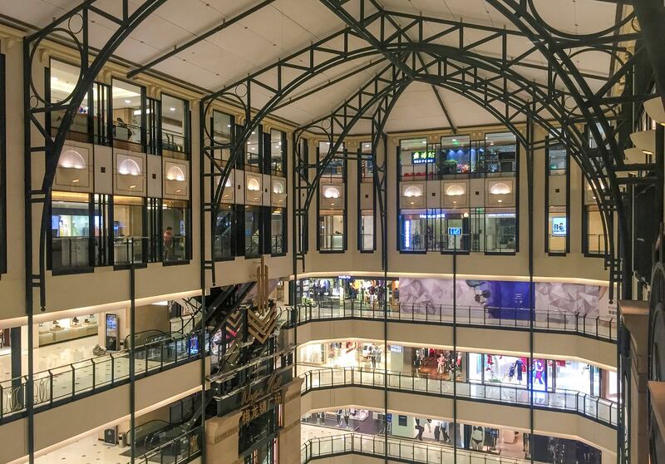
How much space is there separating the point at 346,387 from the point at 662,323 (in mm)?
22503

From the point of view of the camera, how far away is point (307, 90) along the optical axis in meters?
22.0

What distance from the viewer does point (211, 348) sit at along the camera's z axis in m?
20.7

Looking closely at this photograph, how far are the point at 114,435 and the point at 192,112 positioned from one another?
12.4 meters

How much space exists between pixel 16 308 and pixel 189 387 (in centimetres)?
727

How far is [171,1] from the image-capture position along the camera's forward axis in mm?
13828

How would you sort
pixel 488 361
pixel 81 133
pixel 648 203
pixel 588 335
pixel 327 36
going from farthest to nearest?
1. pixel 488 361
2. pixel 588 335
3. pixel 327 36
4. pixel 81 133
5. pixel 648 203

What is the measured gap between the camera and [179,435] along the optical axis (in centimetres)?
1791

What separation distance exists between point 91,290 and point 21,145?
177 inches

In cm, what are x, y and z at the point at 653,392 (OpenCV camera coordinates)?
(266, 132, 430)

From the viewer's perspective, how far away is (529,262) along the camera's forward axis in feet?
82.5

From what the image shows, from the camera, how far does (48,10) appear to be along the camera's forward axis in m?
12.8

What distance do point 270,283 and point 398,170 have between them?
9.27m

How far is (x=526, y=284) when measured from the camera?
28672 millimetres

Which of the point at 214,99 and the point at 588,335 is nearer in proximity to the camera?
the point at 214,99

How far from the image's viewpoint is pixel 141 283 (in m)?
17.1

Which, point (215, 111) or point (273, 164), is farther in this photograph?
point (273, 164)

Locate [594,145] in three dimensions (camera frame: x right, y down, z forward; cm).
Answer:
(1203, -395, 2384)

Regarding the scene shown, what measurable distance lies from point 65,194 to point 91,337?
9066 millimetres

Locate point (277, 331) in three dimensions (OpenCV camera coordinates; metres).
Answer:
(-2.52, 4.53, 23.69)

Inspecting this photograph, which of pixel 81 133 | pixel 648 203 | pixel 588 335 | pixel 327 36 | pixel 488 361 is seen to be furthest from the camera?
pixel 488 361

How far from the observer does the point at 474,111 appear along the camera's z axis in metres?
25.0

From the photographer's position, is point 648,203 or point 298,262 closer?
point 648,203
